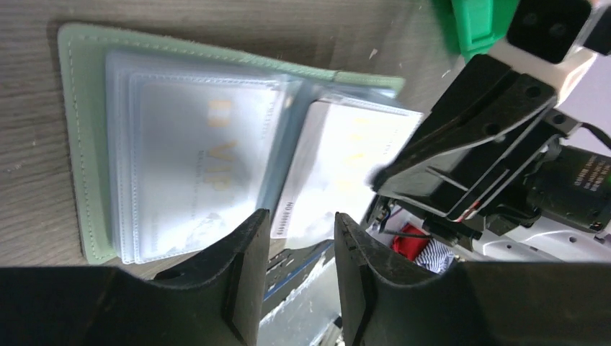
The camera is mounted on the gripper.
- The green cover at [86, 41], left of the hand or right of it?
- To center on the green cover at [86, 41], the arm must translate left.
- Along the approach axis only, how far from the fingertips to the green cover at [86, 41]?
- For the fingertips to be even with the green cover at [86, 41], the arm must advance 0.5 inches.
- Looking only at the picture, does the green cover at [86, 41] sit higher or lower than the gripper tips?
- The green cover at [86, 41] is higher in the picture.
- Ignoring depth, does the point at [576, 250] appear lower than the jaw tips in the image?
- Yes.
